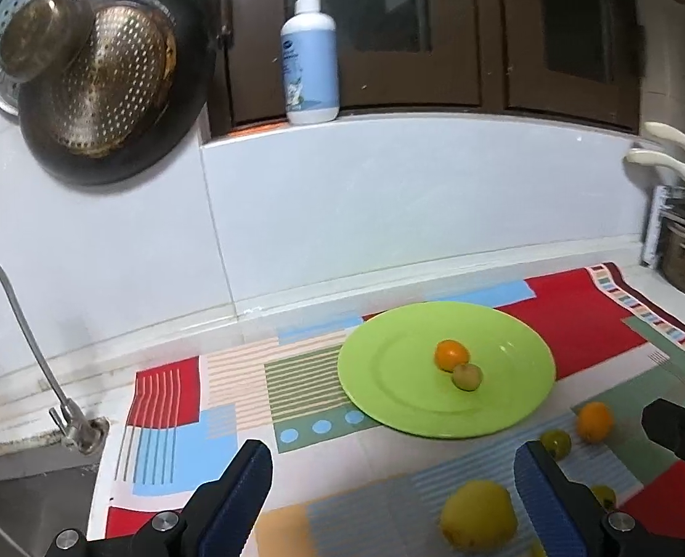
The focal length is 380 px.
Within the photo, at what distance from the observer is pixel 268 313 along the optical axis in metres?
0.445

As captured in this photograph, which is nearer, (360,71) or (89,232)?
(89,232)

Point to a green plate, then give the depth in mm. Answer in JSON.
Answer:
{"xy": [398, 402], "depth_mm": 323}

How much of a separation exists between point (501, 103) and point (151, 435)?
613mm

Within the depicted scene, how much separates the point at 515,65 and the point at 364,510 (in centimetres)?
59.6

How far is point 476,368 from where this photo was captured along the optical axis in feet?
1.077

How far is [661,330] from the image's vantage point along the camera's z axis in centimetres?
37.5

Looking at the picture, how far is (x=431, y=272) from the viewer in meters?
0.485

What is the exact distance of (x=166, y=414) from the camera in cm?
35.4

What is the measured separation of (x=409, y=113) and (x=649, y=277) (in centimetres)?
51.6

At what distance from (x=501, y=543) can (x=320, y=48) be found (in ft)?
1.540

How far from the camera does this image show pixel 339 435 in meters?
0.308

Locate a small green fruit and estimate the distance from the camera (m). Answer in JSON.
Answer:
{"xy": [467, 377], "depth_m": 0.324}

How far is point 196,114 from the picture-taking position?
1.133ft

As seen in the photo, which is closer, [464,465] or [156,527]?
[156,527]

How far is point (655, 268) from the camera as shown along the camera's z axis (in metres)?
0.550

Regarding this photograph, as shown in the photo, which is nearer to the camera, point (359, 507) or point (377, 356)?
point (359, 507)

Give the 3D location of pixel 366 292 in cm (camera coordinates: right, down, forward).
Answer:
(2.9, 1.8, 46.3)

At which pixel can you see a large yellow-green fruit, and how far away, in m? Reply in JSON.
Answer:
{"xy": [477, 516], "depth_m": 0.178}

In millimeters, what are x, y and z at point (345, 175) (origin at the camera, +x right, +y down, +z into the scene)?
(2, -116, 417)
